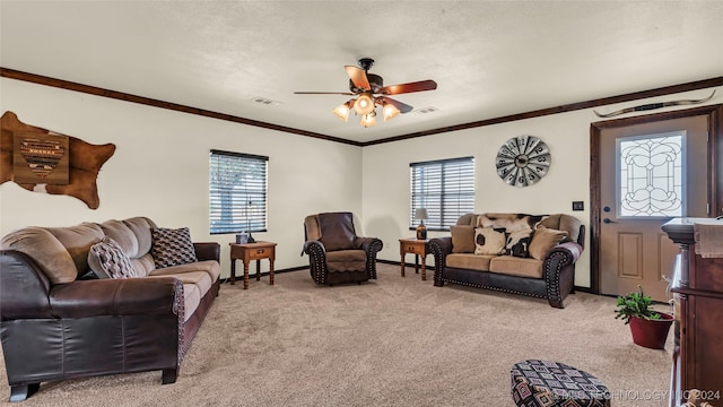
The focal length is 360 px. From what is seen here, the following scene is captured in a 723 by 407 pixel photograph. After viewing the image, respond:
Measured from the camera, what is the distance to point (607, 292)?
14.0ft

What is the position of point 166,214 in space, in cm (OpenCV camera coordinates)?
(-242, 13, 444)

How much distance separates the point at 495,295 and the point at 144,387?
359 cm

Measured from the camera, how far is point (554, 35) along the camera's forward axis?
8.82ft

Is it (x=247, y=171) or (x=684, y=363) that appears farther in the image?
(x=247, y=171)

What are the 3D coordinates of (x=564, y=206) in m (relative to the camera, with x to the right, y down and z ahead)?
(2.62, 0.04, 4.63)

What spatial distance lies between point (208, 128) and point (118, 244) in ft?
7.93

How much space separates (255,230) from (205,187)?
3.28 ft

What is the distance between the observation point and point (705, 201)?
3635 millimetres

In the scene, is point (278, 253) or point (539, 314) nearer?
point (539, 314)

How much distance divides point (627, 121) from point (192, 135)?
5312mm

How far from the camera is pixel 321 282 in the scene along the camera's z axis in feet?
15.3

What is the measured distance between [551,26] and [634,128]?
2.36 m

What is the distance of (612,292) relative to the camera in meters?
4.25

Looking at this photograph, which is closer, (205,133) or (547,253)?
(547,253)

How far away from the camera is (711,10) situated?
2.33 metres

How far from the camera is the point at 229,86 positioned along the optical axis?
12.6 ft

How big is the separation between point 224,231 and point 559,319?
4.22 metres

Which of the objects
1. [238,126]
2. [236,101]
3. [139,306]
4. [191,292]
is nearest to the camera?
[139,306]

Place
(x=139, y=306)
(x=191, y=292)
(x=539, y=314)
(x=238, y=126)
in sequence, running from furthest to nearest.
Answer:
(x=238, y=126) > (x=539, y=314) > (x=191, y=292) > (x=139, y=306)

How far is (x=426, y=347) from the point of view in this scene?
2.71 meters

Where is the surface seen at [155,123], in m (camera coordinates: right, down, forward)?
(-2.52, -0.97, 4.37)

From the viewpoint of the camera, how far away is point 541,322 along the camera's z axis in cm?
328
